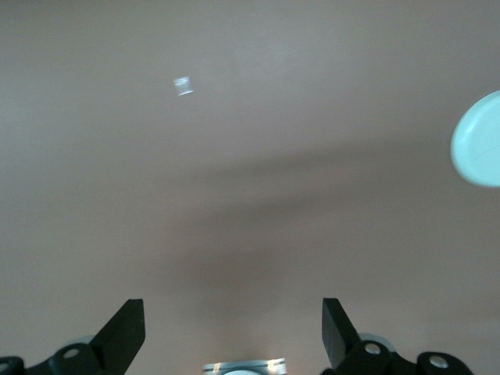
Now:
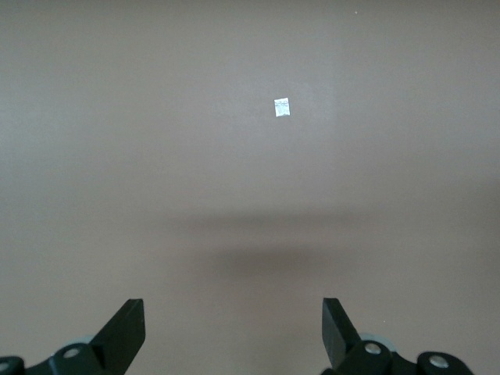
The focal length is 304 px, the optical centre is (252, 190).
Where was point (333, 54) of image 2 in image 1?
[221, 25]
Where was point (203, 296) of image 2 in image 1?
[151, 264]
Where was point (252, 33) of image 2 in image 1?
[140, 15]
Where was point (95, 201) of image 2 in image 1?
[37, 196]
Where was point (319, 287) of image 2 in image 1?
[248, 244]
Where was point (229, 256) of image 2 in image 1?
[165, 228]
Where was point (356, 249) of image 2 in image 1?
[275, 207]
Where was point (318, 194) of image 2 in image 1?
[232, 163]
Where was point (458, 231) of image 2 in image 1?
[364, 179]
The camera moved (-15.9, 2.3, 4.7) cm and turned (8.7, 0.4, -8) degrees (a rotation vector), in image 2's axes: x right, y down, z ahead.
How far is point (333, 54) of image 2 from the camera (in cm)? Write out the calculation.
Match in image 1: (221, 25)
Lens distortion: small
Corrected for the turn = (221, 25) rotated by (-8.7, -0.4, 8) degrees = (240, 78)
Shift in x = 240 - 333 = -93 px
Pixels from centre = 240 - 252 = -12 px
Depth = (focal length · move right - pixels from centre · move ahead) / shift = (304 · (-15.9) - (-12) · 4.7) / (-93) = (-4833.6 - (-56.4)) / (-93) = -4777.2 / (-93) = 51.4 cm
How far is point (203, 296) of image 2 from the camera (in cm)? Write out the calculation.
Match in image 1: (151, 264)
Lens distortion: small
Corrected for the turn = (151, 264) rotated by (-8.7, -0.4, 8) degrees = (131, 299)
Shift in x = 131 - 203 = -72 px
Pixels from centre = 131 - 252 = -121 px
Depth = (focal length · move right - pixels from centre · move ahead) / shift = (304 · (-15.9) - (-121) · 4.7) / (-72) = (-4833.6 - (-568.7)) / (-72) = -4264.9 / (-72) = 59.2 cm
